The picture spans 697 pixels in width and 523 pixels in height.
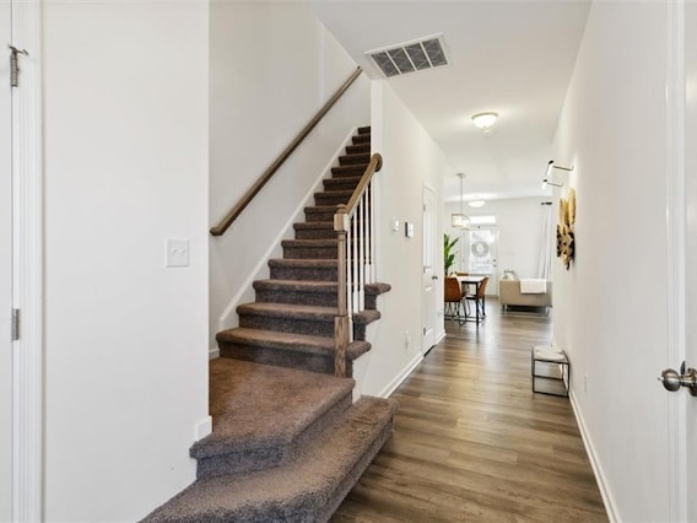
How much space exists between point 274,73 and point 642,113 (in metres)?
3.36

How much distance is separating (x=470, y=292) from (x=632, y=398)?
626 centimetres

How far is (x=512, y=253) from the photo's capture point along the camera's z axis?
1084cm

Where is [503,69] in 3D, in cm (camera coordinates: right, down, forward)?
(128, -160, 310)

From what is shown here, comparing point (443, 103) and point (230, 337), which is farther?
point (443, 103)

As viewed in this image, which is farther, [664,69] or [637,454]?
[637,454]

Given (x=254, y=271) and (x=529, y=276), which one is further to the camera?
(x=529, y=276)

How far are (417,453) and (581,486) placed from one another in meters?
0.90

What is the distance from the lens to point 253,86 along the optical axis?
11.4ft

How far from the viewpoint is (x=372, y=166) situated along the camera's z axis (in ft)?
10.2

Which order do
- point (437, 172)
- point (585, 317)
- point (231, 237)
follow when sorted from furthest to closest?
point (437, 172) → point (231, 237) → point (585, 317)

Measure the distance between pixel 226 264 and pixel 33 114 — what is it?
2.06 m

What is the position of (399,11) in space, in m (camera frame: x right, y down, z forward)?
(0.32, -1.61, 2.37)

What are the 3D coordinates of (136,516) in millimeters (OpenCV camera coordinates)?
(-860, 1032, 1444)

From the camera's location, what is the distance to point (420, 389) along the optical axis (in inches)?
138

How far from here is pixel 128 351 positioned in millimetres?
1412

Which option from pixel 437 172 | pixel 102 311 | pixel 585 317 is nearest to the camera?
pixel 102 311

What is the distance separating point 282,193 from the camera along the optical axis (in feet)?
12.7

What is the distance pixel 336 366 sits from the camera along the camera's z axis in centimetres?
252

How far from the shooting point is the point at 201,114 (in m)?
1.75

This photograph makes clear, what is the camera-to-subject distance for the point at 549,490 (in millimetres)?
2054

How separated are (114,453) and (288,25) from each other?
14.2ft

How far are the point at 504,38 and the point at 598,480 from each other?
2890 millimetres
